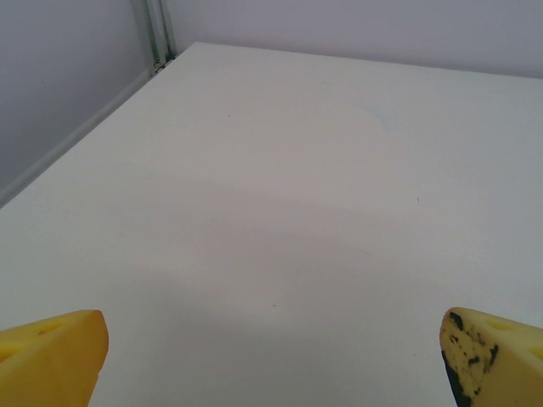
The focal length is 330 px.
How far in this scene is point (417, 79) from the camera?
1.226ft

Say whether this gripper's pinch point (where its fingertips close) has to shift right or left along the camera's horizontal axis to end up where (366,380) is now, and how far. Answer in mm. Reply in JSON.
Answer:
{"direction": "right", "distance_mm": 44}

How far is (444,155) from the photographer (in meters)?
0.28

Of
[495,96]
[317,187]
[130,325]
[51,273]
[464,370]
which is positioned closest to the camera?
[464,370]

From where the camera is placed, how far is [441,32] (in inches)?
14.68

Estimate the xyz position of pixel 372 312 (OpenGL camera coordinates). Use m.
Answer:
(0.056, -0.059, -0.180)

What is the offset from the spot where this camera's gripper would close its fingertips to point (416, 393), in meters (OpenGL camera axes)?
(0.066, -0.053, -0.059)

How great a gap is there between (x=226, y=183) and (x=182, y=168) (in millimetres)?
41

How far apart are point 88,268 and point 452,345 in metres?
0.20

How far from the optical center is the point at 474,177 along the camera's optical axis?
25.6cm

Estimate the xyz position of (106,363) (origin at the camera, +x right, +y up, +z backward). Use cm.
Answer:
(-8.0, -7.9, -16.2)

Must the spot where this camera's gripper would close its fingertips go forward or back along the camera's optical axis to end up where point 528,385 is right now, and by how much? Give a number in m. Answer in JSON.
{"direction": "back", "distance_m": 0.031}

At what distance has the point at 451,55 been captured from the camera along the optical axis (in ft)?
1.27

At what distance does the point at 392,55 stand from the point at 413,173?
21.8 cm

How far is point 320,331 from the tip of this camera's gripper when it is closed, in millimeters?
89

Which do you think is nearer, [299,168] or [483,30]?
[299,168]

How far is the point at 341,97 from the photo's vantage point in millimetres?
346

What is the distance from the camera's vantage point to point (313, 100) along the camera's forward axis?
34.3cm

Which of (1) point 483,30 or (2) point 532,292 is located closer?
(2) point 532,292

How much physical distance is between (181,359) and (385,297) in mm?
113

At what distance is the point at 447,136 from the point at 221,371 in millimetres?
268

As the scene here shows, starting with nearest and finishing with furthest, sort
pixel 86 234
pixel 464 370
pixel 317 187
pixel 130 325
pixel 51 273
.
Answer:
1. pixel 464 370
2. pixel 130 325
3. pixel 51 273
4. pixel 86 234
5. pixel 317 187

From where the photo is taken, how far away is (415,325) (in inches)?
6.87

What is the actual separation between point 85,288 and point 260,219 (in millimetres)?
114

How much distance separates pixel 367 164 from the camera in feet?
0.88

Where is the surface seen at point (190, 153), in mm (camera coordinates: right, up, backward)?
(-66, 43, -282)

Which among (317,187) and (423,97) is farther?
(423,97)
